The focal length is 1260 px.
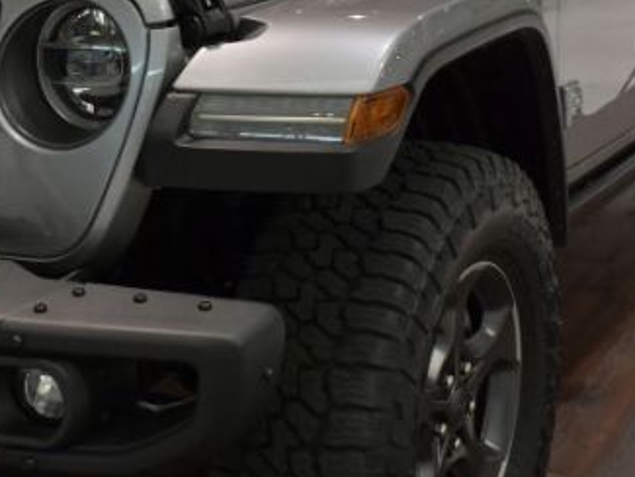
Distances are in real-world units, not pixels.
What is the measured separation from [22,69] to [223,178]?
0.32 metres

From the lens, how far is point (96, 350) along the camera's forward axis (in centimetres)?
138

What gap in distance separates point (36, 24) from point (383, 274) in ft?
1.78

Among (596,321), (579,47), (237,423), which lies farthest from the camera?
(596,321)

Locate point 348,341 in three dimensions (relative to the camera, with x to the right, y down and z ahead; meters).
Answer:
(0.04, 0.12, 1.58)

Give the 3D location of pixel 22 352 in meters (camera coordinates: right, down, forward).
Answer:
(-0.33, 0.13, 1.41)

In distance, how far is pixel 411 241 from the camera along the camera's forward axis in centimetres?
165

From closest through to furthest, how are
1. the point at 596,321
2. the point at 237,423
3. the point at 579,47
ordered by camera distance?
the point at 237,423
the point at 579,47
the point at 596,321

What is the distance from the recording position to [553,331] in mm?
2085

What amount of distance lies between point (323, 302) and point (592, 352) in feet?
5.58

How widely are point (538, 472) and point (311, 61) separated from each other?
89 centimetres

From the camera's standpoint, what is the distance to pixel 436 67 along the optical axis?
5.49 feet

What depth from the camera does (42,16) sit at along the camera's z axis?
157 cm

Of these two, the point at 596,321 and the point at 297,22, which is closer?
the point at 297,22

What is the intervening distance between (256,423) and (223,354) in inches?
5.0

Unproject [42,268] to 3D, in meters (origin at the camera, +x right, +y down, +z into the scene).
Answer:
(-0.35, 0.04, 1.59)

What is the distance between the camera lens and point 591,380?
117 inches

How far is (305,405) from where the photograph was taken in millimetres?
1577

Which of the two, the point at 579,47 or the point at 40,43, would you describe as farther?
the point at 579,47

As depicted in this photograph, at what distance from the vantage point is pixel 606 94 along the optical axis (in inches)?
116

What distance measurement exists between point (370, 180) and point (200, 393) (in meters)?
0.32

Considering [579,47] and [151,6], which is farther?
[579,47]

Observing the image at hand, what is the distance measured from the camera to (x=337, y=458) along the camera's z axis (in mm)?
1569
